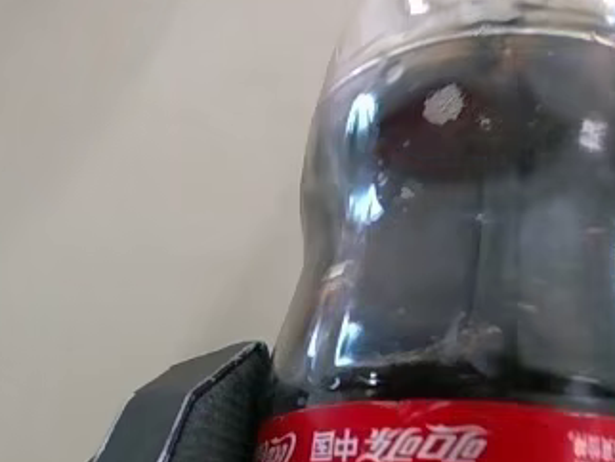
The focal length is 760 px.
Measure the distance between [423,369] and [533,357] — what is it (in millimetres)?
11

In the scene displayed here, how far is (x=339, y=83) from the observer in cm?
10.6

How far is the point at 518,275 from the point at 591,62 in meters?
0.030

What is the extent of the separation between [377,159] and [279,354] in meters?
0.027

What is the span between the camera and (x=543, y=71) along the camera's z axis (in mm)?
87

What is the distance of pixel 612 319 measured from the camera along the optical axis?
73 millimetres

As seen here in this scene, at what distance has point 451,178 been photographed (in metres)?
0.086

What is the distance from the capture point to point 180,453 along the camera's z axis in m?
0.072

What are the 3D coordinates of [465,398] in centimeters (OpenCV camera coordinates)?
(1.5, 1.6, 7.0)

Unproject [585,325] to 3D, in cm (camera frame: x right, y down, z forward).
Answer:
(2.8, 0.9, 7.3)

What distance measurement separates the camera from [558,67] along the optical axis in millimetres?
87

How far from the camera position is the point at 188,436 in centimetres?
7.4

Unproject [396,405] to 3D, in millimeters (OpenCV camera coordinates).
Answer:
(8, 17, 71)

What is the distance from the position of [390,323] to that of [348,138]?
0.029m

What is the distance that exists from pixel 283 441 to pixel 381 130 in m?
0.040

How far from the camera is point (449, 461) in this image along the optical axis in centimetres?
6.6

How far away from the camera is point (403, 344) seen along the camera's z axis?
7.7 cm
